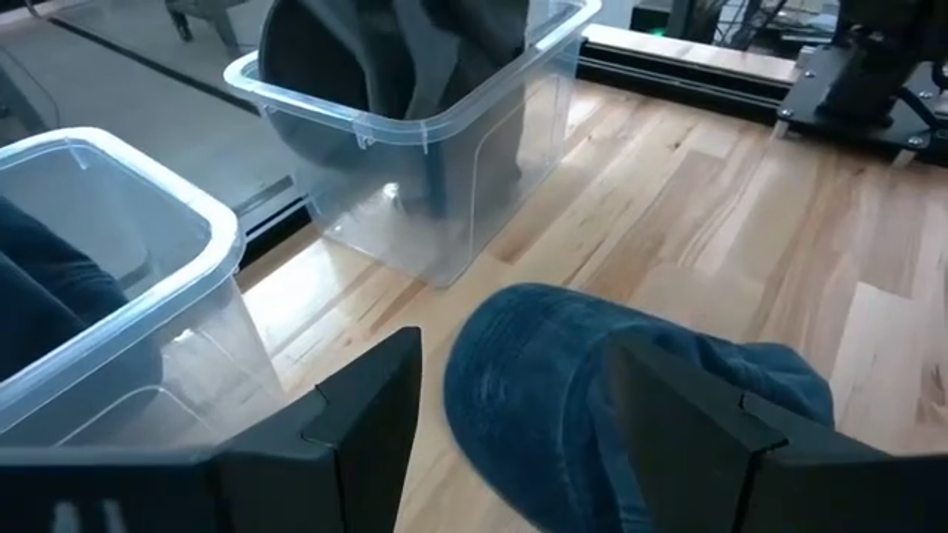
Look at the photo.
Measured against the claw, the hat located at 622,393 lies right.
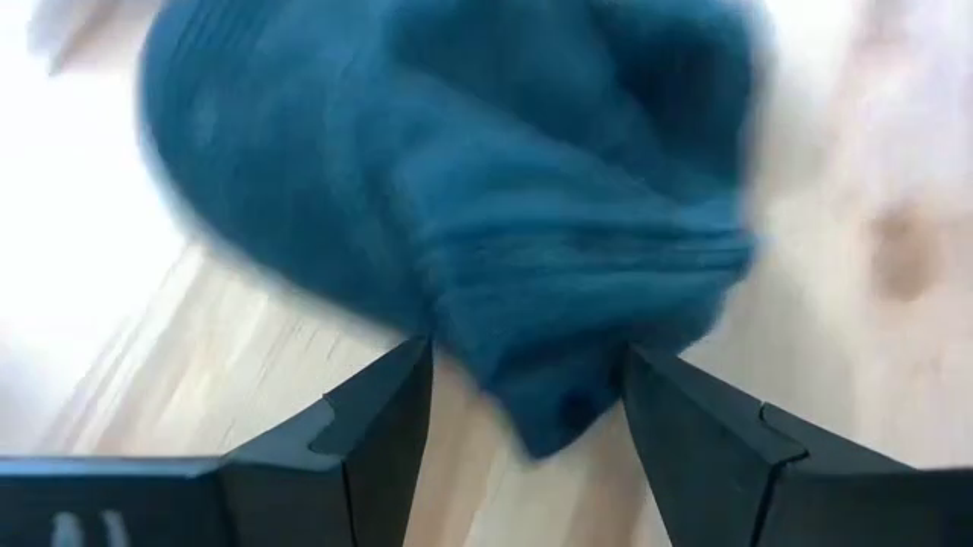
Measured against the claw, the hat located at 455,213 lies left.
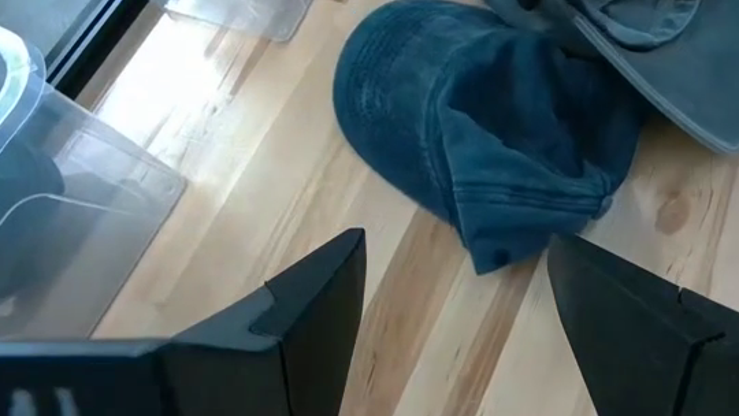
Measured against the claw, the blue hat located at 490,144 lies right.
